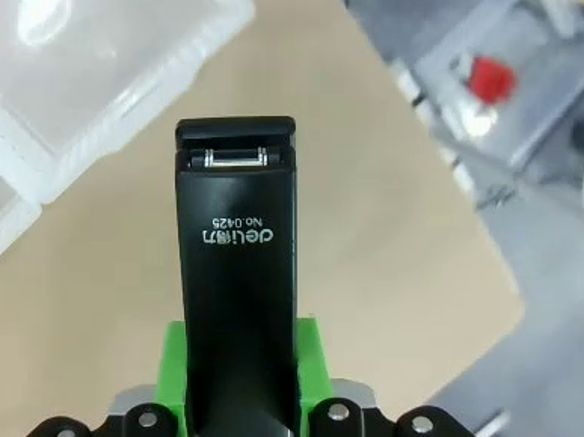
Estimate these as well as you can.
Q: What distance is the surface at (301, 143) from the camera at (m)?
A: 0.488 m
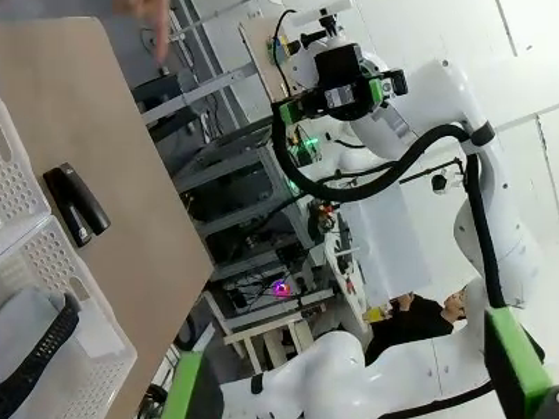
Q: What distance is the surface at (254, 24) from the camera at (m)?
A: 2.410 m
